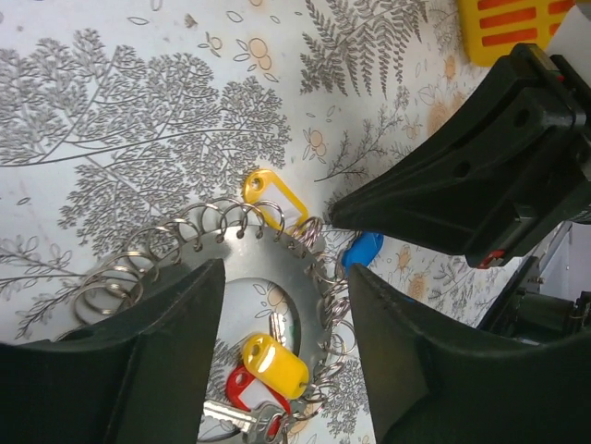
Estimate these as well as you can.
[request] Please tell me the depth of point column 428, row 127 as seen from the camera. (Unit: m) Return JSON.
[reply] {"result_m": 0.300}
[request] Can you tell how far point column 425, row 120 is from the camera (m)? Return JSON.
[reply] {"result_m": 0.296}
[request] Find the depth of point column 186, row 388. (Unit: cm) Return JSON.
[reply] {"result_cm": 9.3}
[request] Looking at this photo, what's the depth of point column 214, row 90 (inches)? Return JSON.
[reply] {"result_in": 6.7}
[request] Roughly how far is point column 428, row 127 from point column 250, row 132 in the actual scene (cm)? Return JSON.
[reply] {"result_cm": 18.1}
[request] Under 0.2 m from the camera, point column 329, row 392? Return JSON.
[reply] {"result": false}
